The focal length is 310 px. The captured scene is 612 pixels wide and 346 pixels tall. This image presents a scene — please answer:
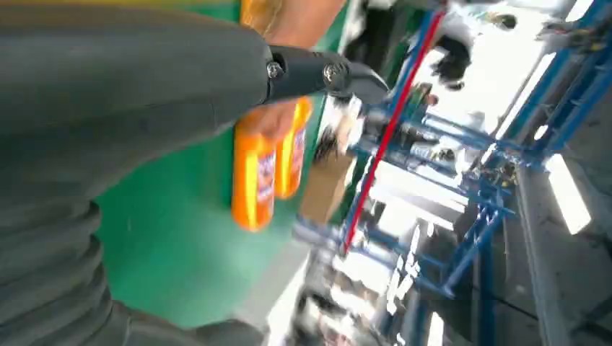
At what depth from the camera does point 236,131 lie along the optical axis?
484 mm

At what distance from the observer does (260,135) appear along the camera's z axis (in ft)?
1.55

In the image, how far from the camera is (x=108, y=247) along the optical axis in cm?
35.5

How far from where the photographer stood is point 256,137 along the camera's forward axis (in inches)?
18.57

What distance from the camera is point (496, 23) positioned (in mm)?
3026
